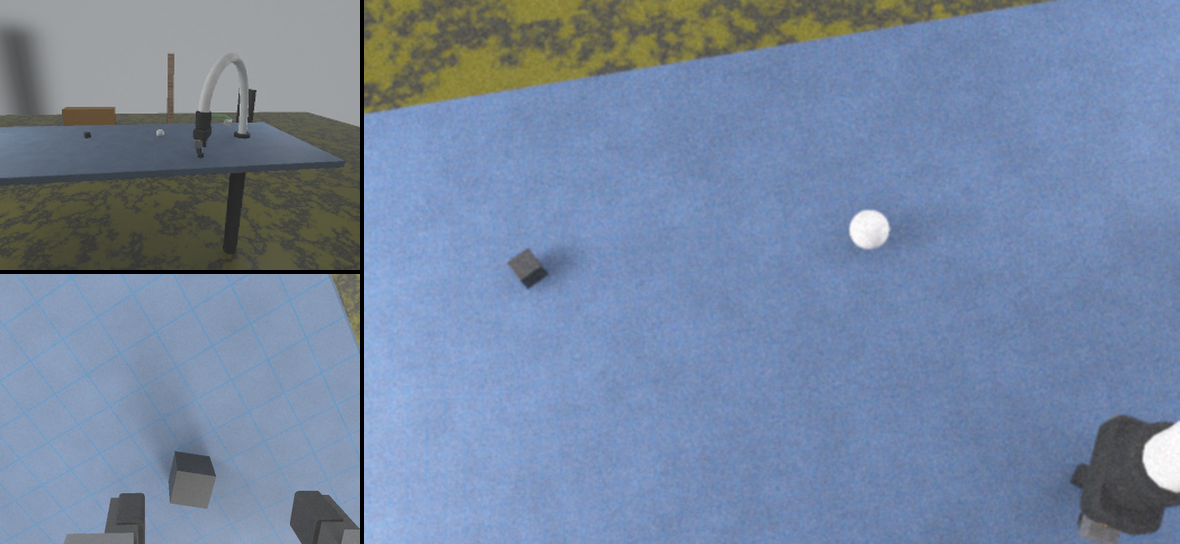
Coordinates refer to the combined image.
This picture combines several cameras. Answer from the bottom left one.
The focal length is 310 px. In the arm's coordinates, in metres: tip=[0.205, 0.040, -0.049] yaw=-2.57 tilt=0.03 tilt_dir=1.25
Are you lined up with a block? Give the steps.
Block: pixel (191, 479)
Going straight down, the gripper lands at: (211, 483)
Gap right in the picture ≈ -0.010 m
Gap up in the picture ≈ 0.003 m
Picture right, in the arm's axes = (cos(yaw), sin(yaw)) = (cos(-2.57), sin(-2.57)) = (-0.841, -0.541)
Picture up, in the arm's axes = (-sin(yaw), cos(yaw)) = (0.541, -0.841)
Move = gap right × picture right + gap up × picture up = -0.010 × (-0.841, -0.541) + 0.003 × (0.541, -0.841) = (0.010, 0.003) m
Target = tip + move = (0.205, 0.040) + (0.010, 0.003) = (0.215, 0.043) m
Length of the move = √(0.010² + 0.003²) = 0.010 m
Lined up (within 0.02 m)? 0.010 < 0.02, so yes
